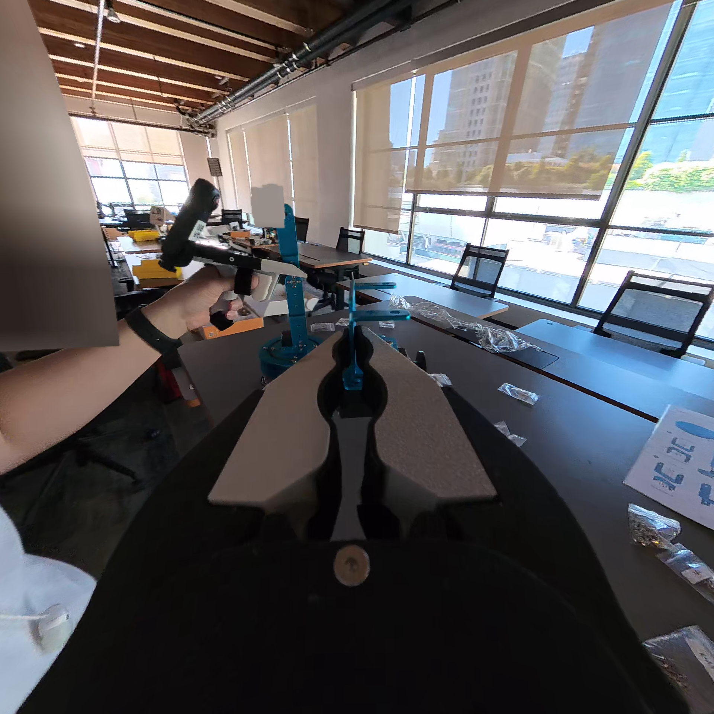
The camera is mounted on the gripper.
Q: Of the two, the point at [338, 143] and the point at [436, 191], which is closest to the camera?
A: The point at [436, 191].
Q: I'd like to know how much farther the point at [404, 95] is than the point at [702, 216] from where the camera is.
A: 1.60m.
Q: Does the camera see the point at [689, 309] from a shorter distance than the point at [249, 60]?
A: Yes.
Q: How much is the distance from the point at [689, 309] to the point at [249, 60]?
A: 6.74m.
Q: Please give distance of the point at [582, 298] from the point at [404, 95].
A: 3.47m.
Q: Can you tell how far the point at [582, 298] is from the camera?
A: 3.18m.
